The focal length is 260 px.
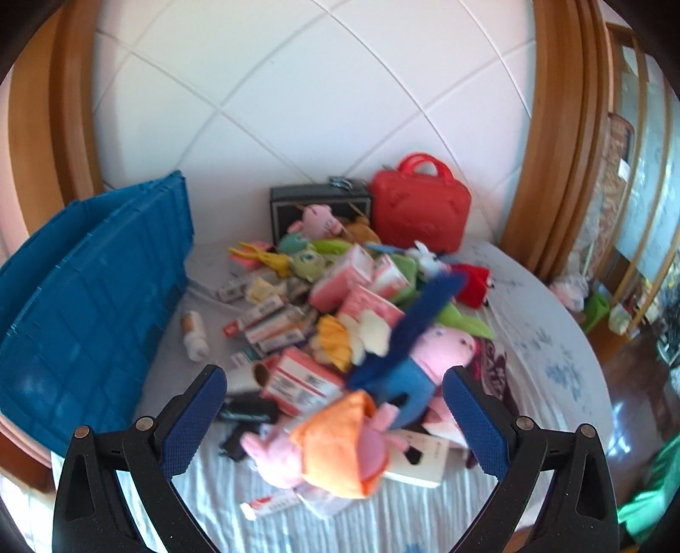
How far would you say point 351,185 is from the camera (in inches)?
28.04

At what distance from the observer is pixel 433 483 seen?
0.907 feet

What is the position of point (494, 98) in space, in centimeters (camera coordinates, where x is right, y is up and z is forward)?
(56.5, 68.1, 62.2)

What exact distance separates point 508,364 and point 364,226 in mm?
501

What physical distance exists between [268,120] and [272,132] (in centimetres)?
4.0

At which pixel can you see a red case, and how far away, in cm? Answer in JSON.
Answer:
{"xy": [419, 213], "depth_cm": 70.3}

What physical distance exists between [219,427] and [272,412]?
12.1cm

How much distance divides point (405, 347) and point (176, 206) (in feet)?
1.73

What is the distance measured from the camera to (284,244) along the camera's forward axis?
2.195 feet

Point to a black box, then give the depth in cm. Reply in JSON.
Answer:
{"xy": [320, 192], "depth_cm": 69.1}

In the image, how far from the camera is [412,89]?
60.2 centimetres

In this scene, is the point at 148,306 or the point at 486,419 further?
the point at 148,306

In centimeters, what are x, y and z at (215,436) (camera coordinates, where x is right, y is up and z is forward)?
(-19.9, -24.4, 35.1)

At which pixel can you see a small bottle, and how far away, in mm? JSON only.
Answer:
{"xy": [194, 334], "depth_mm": 458}

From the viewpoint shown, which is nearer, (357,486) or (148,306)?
(357,486)

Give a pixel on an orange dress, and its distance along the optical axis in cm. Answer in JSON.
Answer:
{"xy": [332, 443], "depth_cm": 26.1}

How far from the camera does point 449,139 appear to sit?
0.72 m

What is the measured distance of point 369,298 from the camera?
40.5cm

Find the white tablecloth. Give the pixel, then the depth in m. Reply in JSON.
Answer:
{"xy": [553, 340], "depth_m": 0.493}

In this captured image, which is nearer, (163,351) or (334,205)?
(163,351)

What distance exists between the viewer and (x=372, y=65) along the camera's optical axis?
544 mm

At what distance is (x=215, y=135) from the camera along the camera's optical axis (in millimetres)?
603
